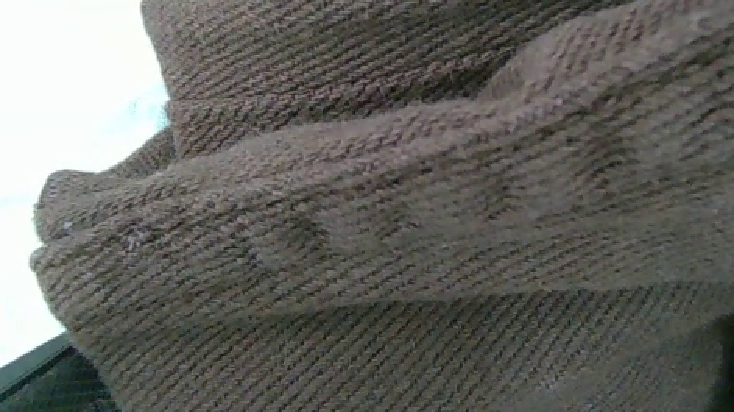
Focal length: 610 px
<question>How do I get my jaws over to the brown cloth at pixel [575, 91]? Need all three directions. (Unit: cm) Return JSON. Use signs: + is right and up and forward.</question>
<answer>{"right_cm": 1.3, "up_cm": 4.9, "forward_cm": -1.7}</answer>
